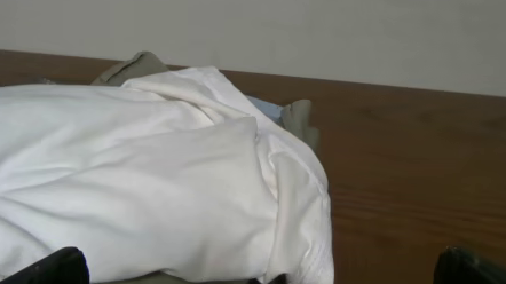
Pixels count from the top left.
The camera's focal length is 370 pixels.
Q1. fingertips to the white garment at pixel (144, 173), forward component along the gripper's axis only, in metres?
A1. The white garment at pixel (144, 173): 0.111 metres.

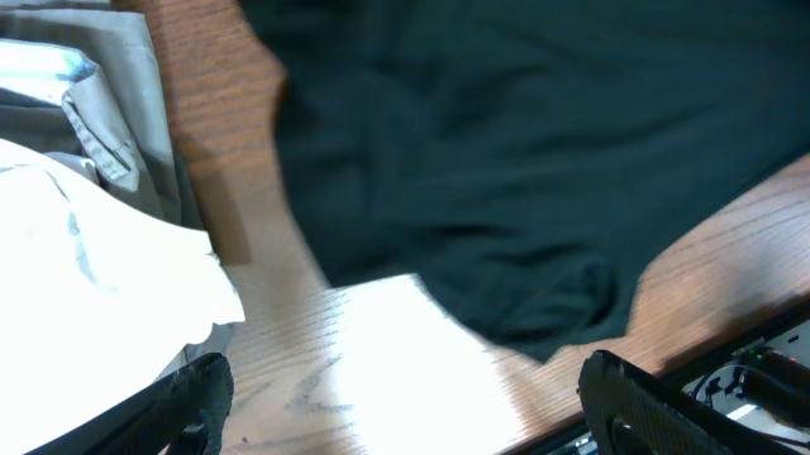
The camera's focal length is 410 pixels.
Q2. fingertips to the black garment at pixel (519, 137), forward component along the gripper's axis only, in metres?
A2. The black garment at pixel (519, 137): 0.297 metres.

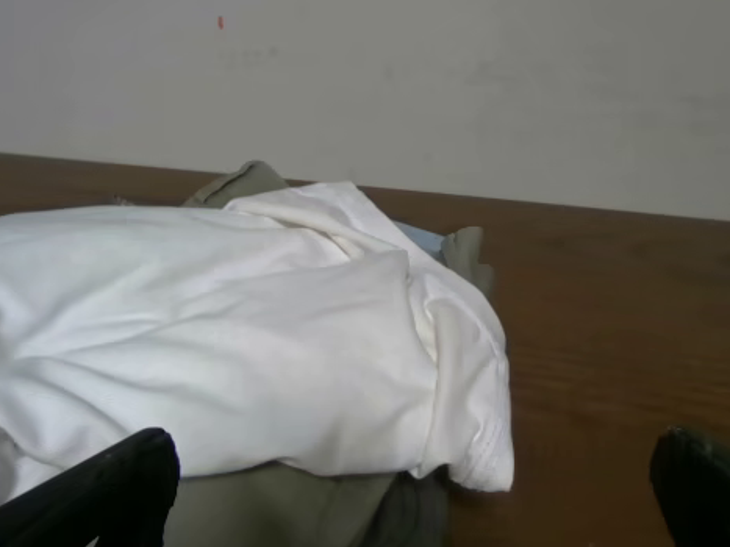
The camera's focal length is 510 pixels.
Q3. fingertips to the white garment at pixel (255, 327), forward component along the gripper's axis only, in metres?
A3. The white garment at pixel (255, 327): 0.111 metres.

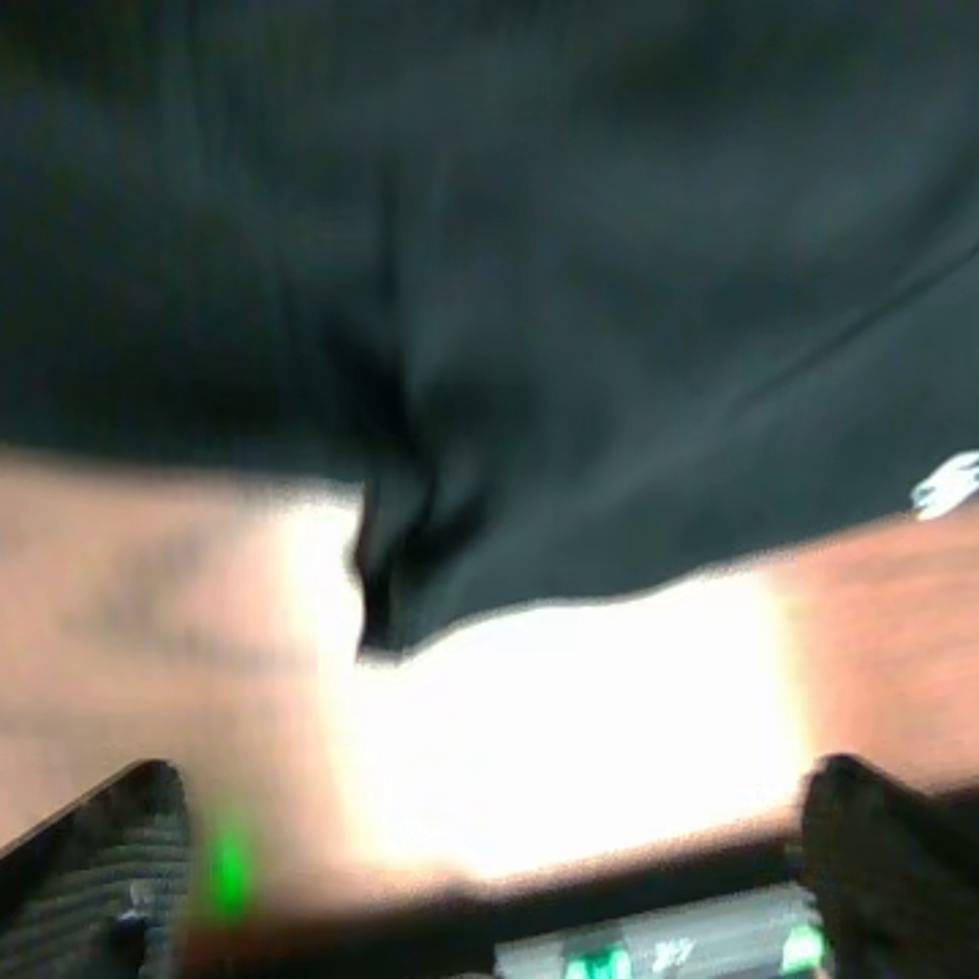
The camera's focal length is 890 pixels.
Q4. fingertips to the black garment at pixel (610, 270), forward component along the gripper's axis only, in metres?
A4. The black garment at pixel (610, 270): 0.107 metres.

